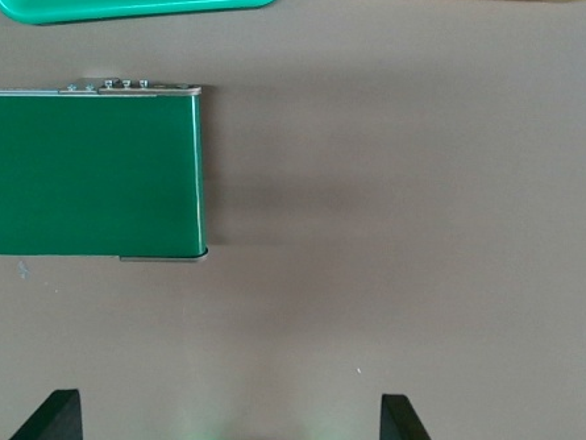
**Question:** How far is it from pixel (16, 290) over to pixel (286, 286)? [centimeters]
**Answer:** about 30.8 centimeters

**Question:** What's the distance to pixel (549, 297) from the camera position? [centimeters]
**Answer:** about 58.9 centimeters

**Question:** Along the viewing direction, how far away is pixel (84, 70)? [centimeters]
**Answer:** about 46.6 centimeters

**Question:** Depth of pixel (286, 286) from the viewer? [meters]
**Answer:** about 0.572 meters

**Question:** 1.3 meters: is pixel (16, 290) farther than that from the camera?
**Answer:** nope

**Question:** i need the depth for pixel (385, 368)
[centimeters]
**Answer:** about 62.7 centimeters

